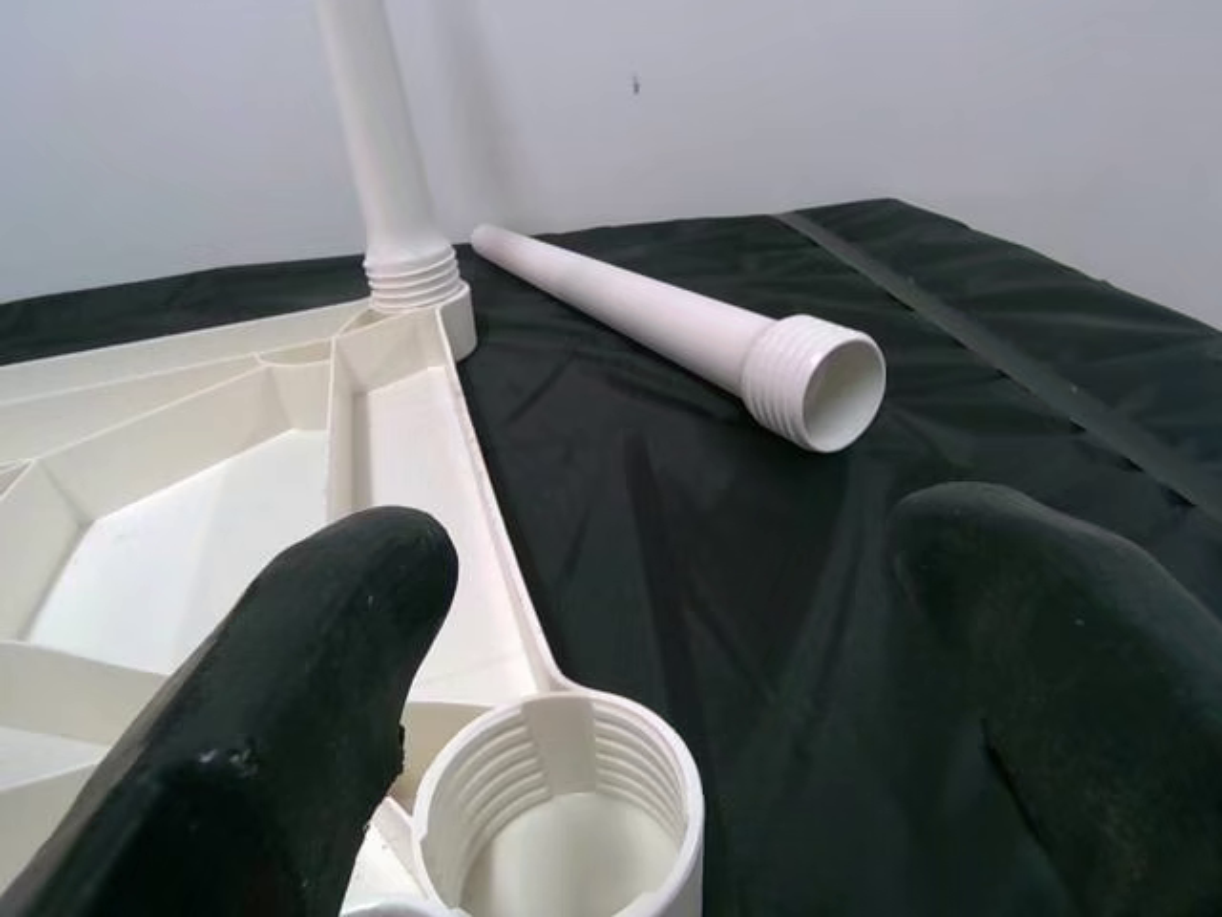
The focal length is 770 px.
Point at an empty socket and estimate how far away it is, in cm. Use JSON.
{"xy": [552, 803], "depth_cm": 18.6}
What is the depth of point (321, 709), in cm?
6.6
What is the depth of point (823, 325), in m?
0.300
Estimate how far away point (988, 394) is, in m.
0.352
